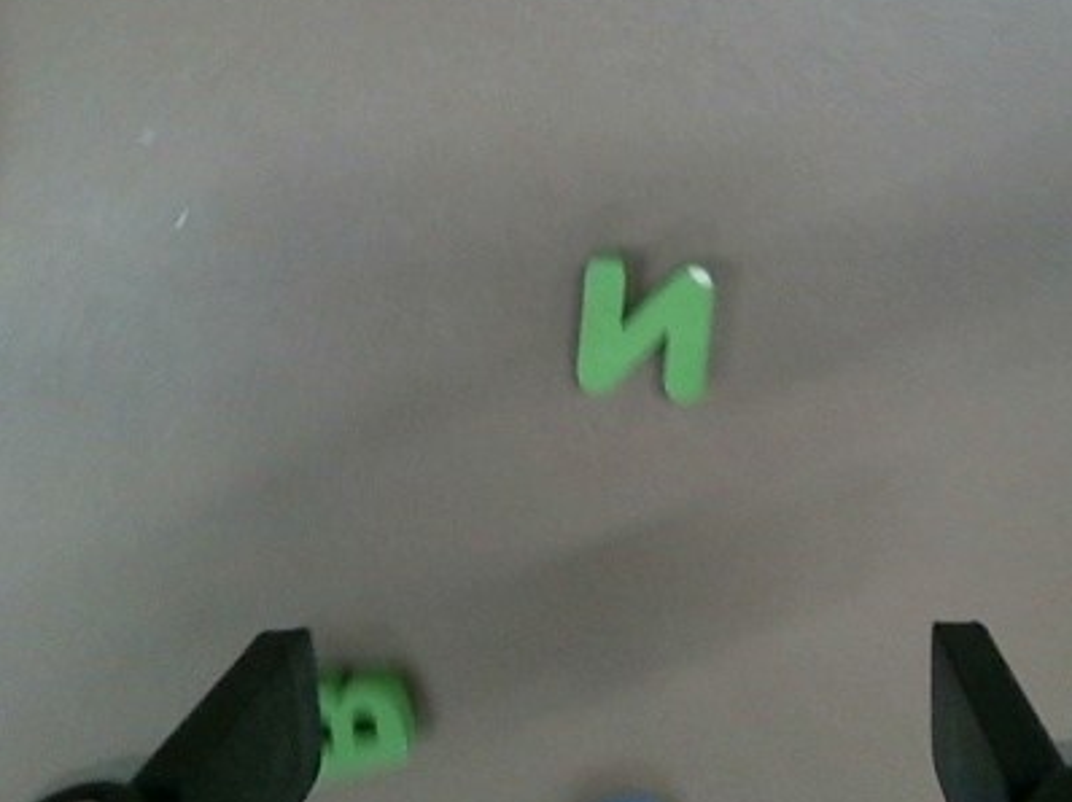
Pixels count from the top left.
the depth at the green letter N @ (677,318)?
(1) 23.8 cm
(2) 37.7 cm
(1) 23.8 cm
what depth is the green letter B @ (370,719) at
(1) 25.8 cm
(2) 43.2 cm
(1) 25.8 cm
